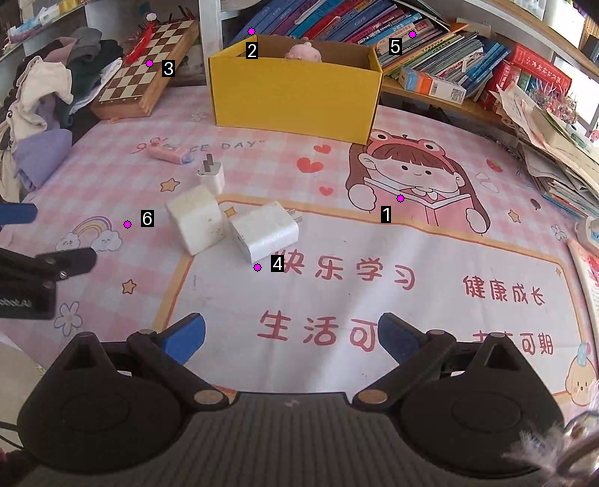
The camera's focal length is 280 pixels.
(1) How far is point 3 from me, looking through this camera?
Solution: 423 mm
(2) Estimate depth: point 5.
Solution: 425 mm
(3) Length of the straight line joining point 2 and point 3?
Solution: 241 mm
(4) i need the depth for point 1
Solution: 321 mm
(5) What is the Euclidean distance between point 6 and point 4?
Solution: 164 mm
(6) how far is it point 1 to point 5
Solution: 434 mm
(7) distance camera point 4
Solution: 254 mm
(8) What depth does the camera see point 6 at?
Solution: 280 mm
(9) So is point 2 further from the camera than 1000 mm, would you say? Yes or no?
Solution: No
